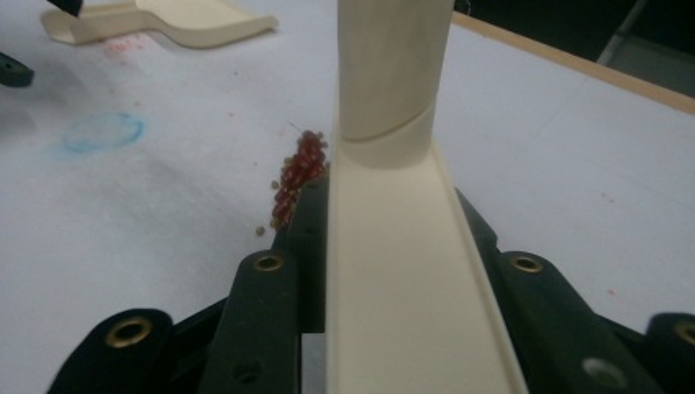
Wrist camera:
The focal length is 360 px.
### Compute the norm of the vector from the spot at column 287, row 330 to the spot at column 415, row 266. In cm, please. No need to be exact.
3 cm

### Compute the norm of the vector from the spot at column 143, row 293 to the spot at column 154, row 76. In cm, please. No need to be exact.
21 cm

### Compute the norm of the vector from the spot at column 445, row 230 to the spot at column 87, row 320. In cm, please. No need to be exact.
16 cm

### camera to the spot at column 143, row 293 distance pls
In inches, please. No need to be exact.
7 in

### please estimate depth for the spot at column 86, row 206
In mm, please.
199 mm

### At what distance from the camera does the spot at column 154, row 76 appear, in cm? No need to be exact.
30 cm

